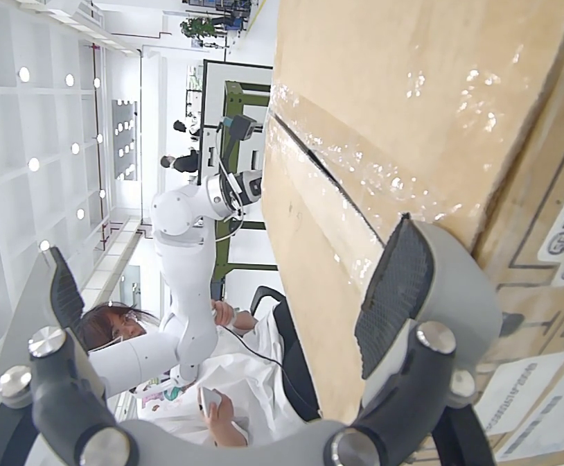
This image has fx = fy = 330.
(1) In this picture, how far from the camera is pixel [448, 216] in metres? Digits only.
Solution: 0.09
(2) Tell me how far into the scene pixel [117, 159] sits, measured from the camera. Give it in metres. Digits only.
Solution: 6.98
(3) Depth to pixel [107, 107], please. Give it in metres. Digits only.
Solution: 6.69
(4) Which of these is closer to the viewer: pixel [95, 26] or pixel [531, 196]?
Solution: pixel [531, 196]
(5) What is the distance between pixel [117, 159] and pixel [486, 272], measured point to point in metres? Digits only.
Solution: 8.01
